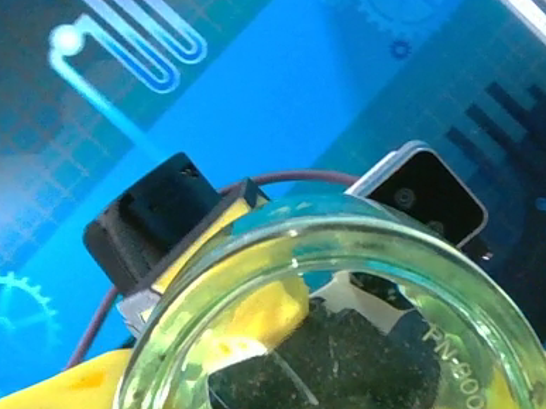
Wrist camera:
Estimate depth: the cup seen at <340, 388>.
7.6 cm or so.
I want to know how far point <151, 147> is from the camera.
Point <151, 147> sits about 74.6 cm away.
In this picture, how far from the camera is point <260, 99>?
Maybe 74.1 cm.
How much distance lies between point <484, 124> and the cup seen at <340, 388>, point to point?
Around 73.5 cm, point to point.
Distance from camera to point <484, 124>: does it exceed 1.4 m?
no
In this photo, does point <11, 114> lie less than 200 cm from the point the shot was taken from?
yes
